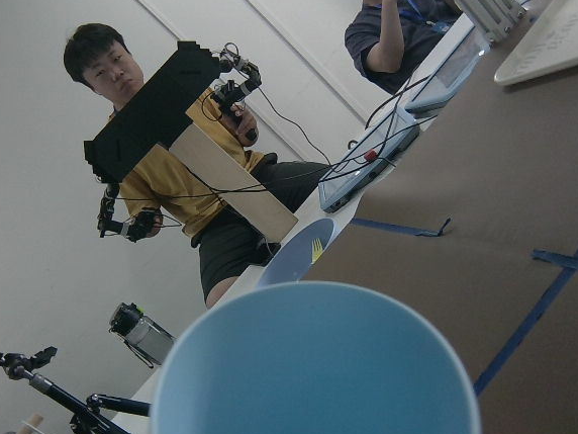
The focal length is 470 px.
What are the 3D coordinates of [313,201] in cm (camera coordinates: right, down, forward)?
(7.0, -4.3, 133.2)

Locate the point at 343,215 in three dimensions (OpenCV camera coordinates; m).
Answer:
(0.123, -0.002, 1.076)

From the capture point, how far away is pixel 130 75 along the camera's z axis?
1683 mm

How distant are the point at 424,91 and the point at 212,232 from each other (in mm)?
846

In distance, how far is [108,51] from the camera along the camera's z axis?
1.66 metres

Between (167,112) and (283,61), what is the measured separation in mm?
1570

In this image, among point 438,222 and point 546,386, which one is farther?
point 438,222

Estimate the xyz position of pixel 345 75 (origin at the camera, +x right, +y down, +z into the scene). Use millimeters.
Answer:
(324, -819, 2743)

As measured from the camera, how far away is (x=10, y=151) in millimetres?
2242

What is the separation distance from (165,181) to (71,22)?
121.2cm

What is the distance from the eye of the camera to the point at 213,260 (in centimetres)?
151.3

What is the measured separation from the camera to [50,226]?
2.31 meters

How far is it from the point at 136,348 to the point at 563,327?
87.1 centimetres

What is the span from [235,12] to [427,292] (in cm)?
244.2

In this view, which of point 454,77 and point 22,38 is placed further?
point 22,38

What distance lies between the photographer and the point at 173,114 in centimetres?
121.7

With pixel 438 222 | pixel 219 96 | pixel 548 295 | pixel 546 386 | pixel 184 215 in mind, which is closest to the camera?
pixel 546 386

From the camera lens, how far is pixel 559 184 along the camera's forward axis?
1.346ft

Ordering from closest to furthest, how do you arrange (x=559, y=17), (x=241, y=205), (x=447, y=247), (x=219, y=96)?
(x=447, y=247) < (x=559, y=17) < (x=241, y=205) < (x=219, y=96)

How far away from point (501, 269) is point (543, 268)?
0.122ft

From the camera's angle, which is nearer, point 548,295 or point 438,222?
point 548,295

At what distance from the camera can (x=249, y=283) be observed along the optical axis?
4.089ft

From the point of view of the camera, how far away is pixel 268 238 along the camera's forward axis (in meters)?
1.31
